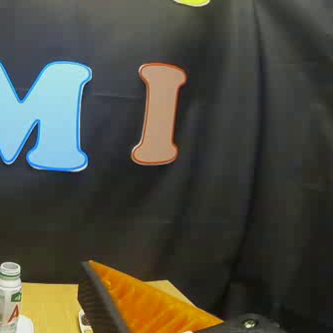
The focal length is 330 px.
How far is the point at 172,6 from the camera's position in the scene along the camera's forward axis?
83.6 centimetres

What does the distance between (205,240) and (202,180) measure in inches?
7.52

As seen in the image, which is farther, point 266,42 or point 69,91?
point 266,42

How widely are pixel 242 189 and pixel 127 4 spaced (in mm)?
661

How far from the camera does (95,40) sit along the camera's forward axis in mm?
747

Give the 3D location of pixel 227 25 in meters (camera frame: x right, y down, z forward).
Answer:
(0.230, -0.460, 0.912)

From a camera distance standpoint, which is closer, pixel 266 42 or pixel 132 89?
pixel 132 89

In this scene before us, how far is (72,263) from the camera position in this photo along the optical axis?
79.3 cm

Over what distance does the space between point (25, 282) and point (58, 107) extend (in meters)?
0.525

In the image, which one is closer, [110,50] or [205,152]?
[110,50]

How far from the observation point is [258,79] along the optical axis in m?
0.949

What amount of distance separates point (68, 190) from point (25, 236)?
0.169m

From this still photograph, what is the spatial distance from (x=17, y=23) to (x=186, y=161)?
0.589 meters

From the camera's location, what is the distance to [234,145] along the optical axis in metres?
0.927

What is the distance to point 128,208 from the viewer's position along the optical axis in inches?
32.71

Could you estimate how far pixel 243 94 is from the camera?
36.65 inches

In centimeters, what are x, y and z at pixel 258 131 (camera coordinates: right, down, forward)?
(28.3, -10.8, 95.8)

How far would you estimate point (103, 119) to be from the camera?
77.5 cm

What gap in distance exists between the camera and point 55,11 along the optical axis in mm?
698

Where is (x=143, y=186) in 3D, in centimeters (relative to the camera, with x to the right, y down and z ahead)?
(-5.9, 5.6, 83.9)

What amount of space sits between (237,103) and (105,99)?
0.393m
